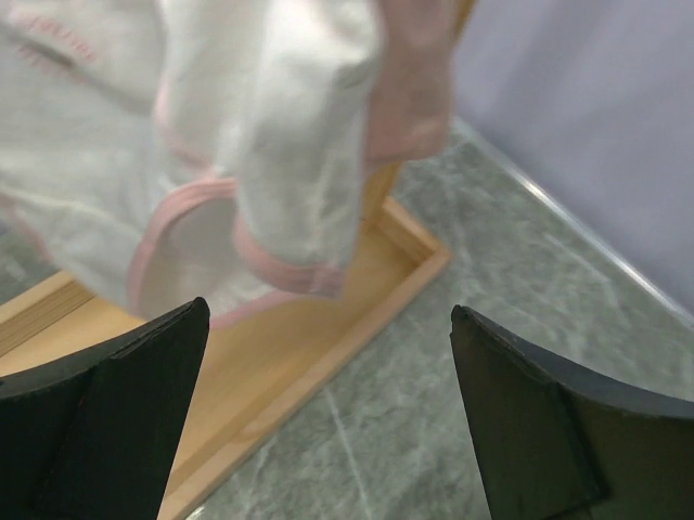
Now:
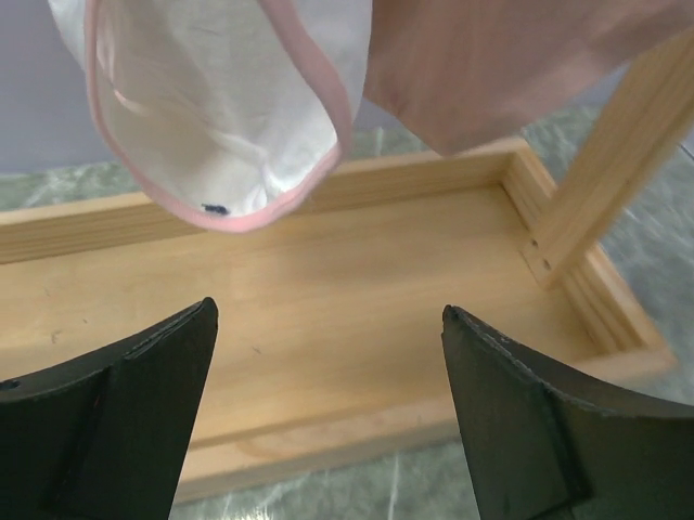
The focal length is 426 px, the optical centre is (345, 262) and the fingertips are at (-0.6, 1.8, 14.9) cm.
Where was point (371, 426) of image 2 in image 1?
[309, 380]
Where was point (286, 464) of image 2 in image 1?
[265, 434]
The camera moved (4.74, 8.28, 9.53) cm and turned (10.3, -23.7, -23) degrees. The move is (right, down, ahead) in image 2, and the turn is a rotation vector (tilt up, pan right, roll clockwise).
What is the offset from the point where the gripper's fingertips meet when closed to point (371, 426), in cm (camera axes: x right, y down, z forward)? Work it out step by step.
Match in image 1: (309, 380)
Lens distortion: small
Without the rotation = (309, 380) rotated by (-10.3, 23.7, 23) degrees = (424, 482)
Disparity in y = 482 - 426 = 56 px
Pixels from centre = 482 - 262 = 220 px
Depth = (focal length × move down - pixels from centre × move ahead) / disparity = (426 × 8.28 - 220 × 9.53) / 56 = (3527.28 - 2096.6) / 56 = 1430.68 / 56 = 25.5 cm
Right of the camera = (x - centre x) × depth / focal length = (371 - 345) × 25.5 / 426 = 1.6 cm
Down from the camera = (y - centre y) × depth / focal length = (426 - 262) × 25.5 / 426 = 9.8 cm
From the fingertips = (right, down, depth) - fingertips = (1.6, 9.8, 25.5) - (-0.6, 1.8, 14.9) = (2.2, 8.0, 10.6) cm
Between the fingers? no
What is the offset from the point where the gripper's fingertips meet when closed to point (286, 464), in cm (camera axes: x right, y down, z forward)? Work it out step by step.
Match in image 1: (265, 434)
Lens distortion: small
Without the rotation = (265, 434) rotated by (-10.3, 23.7, 23) degrees = (358, 510)
Disparity in x = 358 - 286 = 72 px
Pixels from centre = 358 - 345 = 13 px
Depth = (focal length × move right - pixels from centre × move ahead) / disparity = (426 × 4.74 - 13 × 9.53) / 72 = (2019.24 - 123.89) / 72 = 1895.35 / 72 = 26.3 cm
Right of the camera = (x - centre x) × depth / focal length = (286 - 345) × 26.3 / 426 = -3.6 cm
Down from the camera = (y - centre y) × depth / focal length = (464 - 262) × 26.3 / 426 = 12.5 cm
From the fingertips = (right, down, depth) - fingertips = (-3.6, 12.5, 26.3) - (-0.6, 1.8, 14.9) = (-3.0, 10.7, 11.4) cm
Between the fingers? no
